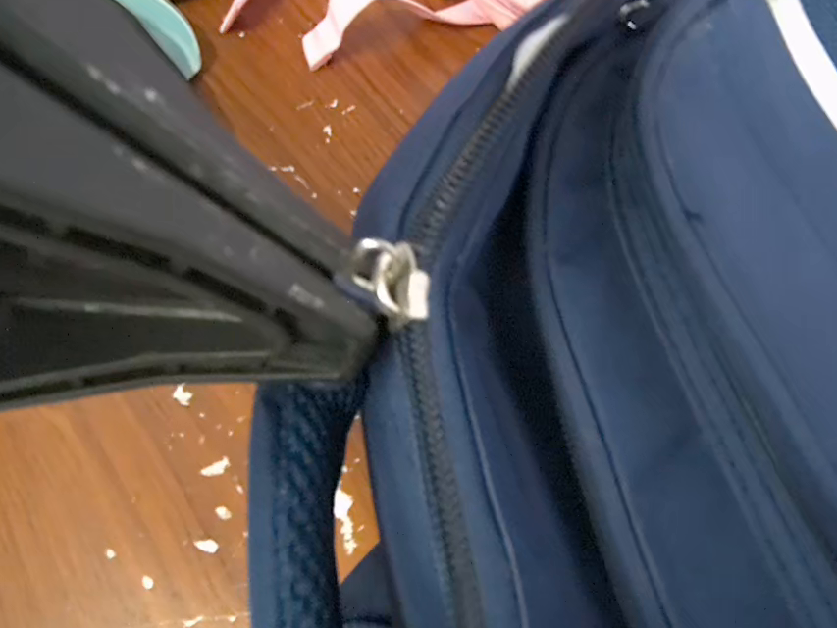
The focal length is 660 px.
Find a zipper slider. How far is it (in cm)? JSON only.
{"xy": [388, 275], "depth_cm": 10.8}
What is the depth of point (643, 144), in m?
0.14
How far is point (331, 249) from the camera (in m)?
0.10
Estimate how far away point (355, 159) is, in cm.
33.7
